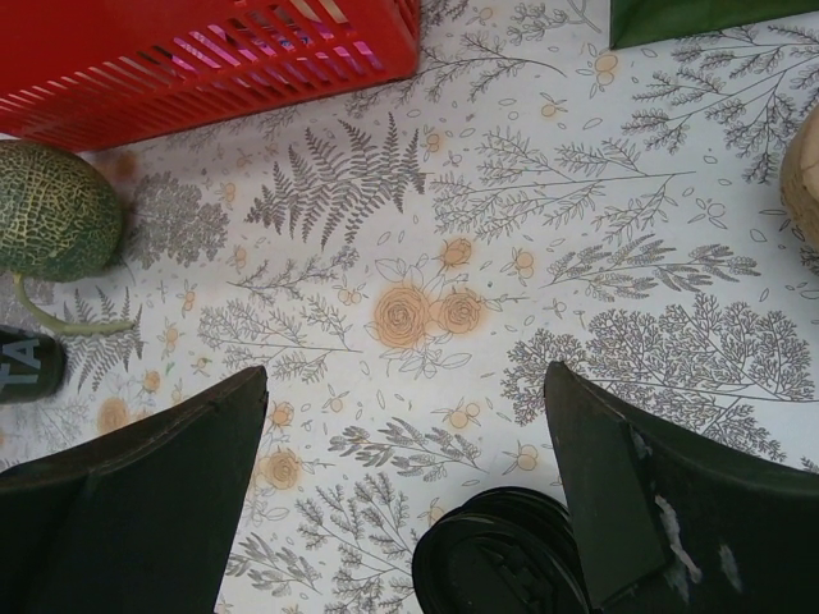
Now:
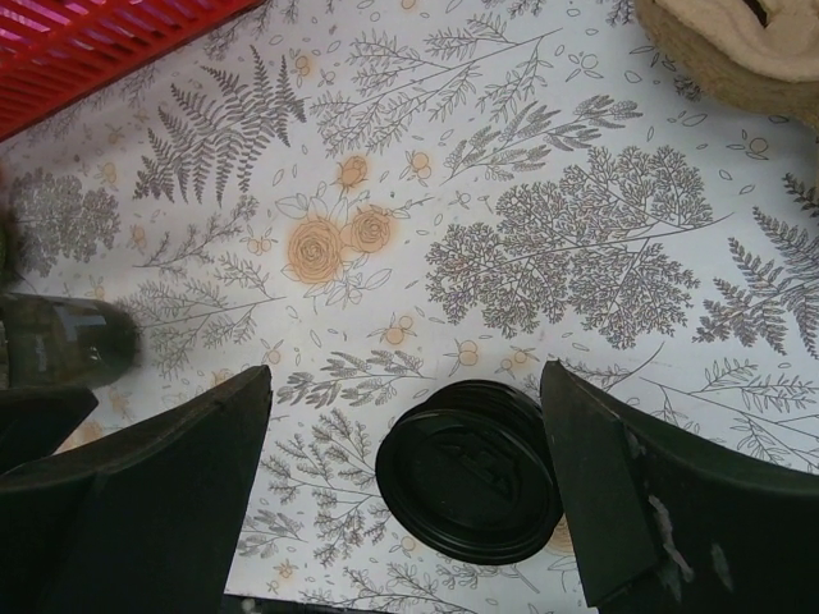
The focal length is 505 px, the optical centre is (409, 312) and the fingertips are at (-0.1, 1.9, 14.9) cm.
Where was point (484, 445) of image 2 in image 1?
[527, 562]
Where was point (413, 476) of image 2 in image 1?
[447, 568]
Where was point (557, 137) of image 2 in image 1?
[666, 273]
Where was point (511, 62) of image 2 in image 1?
[636, 190]
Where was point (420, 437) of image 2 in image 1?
[465, 533]
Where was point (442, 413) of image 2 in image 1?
[495, 522]
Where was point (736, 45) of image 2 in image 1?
out of view
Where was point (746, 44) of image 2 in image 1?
out of view
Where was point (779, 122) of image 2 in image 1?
out of view
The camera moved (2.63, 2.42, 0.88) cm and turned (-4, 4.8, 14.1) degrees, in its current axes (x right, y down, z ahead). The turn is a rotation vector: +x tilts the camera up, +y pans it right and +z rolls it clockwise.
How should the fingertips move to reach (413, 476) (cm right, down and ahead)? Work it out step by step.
Same point in image 1: (447, 568)
Lens distortion: small
Corrected for the turn = (447, 568) rotated by (4, -4.8, -14.1) degrees = (459, 513)
Parallax in x = 459 − 413 = 46 px
Pixels from centre = 459 − 409 = 50 px
Depth = (focal length × move right − pixels from centre × move ahead) ÷ parallax = (505 × 2.63 − 50 × 0.88) ÷ 46 = (1328.15 − 44) ÷ 46 = 1284.15 ÷ 46 = 27.9 cm
Right of the camera = (x − centre x) × depth ÷ focal length = (413 − 409) × 27.9 ÷ 505 = 0.2 cm
Down from the camera = (y − centre y) × depth ÷ focal length = (476 − 312) × 27.9 ÷ 505 = 9.1 cm
From the fingertips = (right, down, depth) − fingertips = (0.2, 9.1, 27.9) − (-0.1, 1.9, 14.9) = (0.3, 7.2, 13.0) cm
Would closing now pinch that exact spot? no
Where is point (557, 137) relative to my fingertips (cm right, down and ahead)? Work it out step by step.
Same point in image 1: (666, 273)
Lens distortion: small
Corrected for the turn = (666, 273) rotated by (4, -4.8, -14.1) degrees = (597, 185)
Parallax in y = 185 − 137 = 48 px
Pixels from centre = 185 − 312 = -127 px
Depth = (focal length × move down − pixels from centre × move ahead) ÷ parallax = (505 × 2.42 − (-127) × 0.88) ÷ 48 = (1222.1 − (-111.76)) ÷ 48 = 1333.86 ÷ 48 = 27.8 cm
Right of the camera = (x − centre x) × depth ÷ focal length = (557 − 409) × 27.8 ÷ 505 = 8.1 cm
Down from the camera = (y − centre y) × depth ÷ focal length = (137 − 312) × 27.8 ÷ 505 = -9.6 cm
From the fingertips = (right, down, depth) − fingertips = (8.1, -9.6, 27.8) − (-0.1, 1.9, 14.9) = (8.2, -11.5, 12.9) cm
Would closing now pinch that exact spot? no
